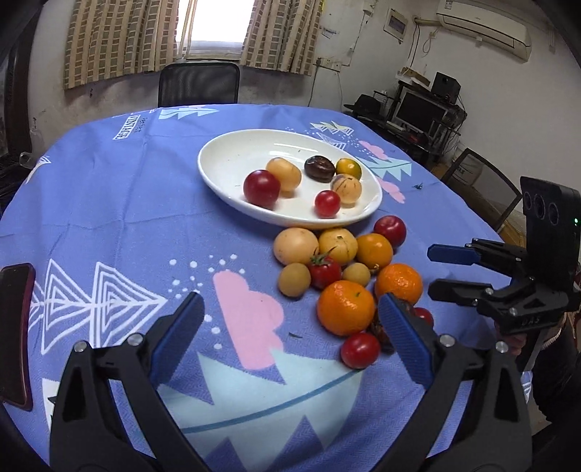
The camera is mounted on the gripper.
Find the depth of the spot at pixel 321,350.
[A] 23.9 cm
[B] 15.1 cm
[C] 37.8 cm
B

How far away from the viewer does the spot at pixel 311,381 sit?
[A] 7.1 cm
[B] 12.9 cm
B

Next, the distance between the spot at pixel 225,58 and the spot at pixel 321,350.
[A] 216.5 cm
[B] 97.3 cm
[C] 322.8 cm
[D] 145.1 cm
D

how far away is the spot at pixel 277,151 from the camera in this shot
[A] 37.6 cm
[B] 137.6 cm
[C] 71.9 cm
A

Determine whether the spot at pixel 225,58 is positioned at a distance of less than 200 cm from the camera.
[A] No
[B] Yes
B

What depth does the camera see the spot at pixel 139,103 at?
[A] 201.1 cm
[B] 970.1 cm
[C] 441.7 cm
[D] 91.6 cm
D

